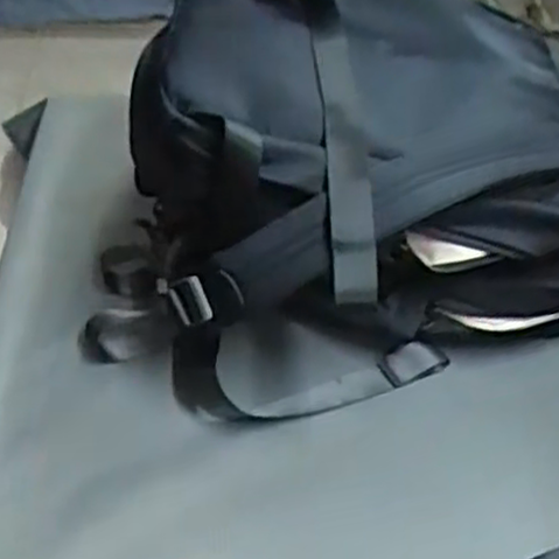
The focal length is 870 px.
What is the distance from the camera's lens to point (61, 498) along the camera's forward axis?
1.760 ft

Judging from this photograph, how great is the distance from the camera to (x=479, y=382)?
24.13 inches

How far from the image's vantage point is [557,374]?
0.622 m

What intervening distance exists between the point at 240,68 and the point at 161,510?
295 millimetres

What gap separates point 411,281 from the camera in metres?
0.615

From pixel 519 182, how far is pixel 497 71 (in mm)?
142

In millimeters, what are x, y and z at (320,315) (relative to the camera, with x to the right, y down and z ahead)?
(29, 26, 624)

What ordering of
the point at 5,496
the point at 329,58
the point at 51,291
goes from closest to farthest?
the point at 5,496
the point at 329,58
the point at 51,291

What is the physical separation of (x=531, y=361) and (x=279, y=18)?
316 millimetres

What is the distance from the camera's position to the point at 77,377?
2.026ft

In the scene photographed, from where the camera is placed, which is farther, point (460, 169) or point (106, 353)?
point (106, 353)

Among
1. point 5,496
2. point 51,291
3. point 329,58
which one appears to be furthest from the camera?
point 51,291

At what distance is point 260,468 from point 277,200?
0.170m

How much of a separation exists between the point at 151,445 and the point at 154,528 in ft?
0.180

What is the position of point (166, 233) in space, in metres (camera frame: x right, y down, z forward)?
(-0.085, -0.034, 0.659)

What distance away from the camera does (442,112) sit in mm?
598

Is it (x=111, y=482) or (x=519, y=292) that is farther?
(x=519, y=292)

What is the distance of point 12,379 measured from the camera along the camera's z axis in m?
0.607

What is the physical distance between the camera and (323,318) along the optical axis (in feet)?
2.052

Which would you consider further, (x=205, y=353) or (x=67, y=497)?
(x=205, y=353)

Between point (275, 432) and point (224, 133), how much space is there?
19.8 cm

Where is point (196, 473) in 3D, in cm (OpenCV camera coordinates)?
(-5.1, 12.1, 54.5)

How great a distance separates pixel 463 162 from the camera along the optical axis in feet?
1.880
